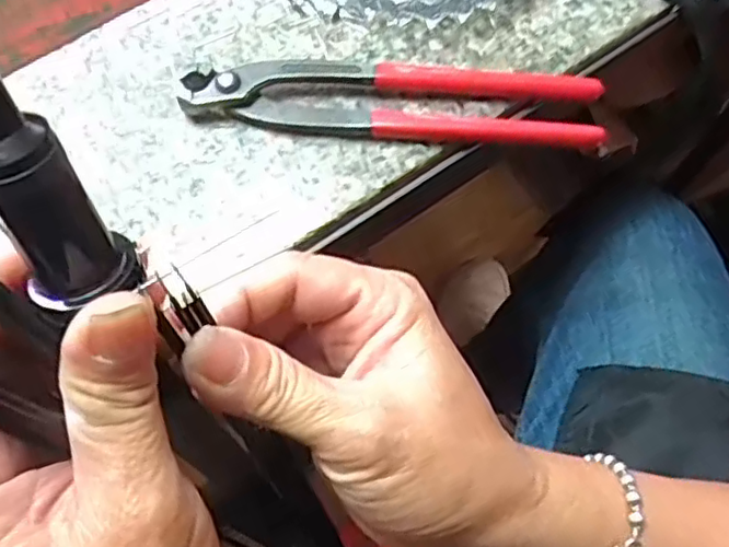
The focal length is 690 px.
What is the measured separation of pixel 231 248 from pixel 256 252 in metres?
0.011

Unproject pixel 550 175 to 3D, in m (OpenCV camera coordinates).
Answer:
(0.289, -0.152, 1.074)

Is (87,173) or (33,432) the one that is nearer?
(33,432)

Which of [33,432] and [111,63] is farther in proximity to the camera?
[111,63]

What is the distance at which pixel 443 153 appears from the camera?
32.8cm

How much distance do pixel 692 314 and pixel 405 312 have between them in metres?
0.305

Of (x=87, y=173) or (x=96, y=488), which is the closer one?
(x=96, y=488)

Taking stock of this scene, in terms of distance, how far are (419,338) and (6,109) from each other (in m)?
0.124

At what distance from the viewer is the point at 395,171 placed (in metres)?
0.324

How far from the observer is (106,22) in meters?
0.357

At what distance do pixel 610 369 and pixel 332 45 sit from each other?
0.264 m

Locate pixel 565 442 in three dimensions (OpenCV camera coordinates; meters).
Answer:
(0.125, 0.105, 0.430)

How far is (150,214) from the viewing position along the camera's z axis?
31.8cm

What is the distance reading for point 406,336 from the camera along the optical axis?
0.205 metres

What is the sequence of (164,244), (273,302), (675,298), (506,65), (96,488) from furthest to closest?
(675,298) > (506,65) > (164,244) > (273,302) > (96,488)

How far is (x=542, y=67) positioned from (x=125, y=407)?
272 mm

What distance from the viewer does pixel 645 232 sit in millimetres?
469

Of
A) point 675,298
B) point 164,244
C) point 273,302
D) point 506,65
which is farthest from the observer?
point 675,298

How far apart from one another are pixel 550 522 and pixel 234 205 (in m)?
0.191

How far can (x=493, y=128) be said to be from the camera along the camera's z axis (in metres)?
0.323

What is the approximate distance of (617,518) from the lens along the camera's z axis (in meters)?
0.221

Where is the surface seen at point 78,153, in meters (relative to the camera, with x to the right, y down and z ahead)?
(-0.137, -0.057, 0.330)

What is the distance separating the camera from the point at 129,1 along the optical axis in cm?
35.8
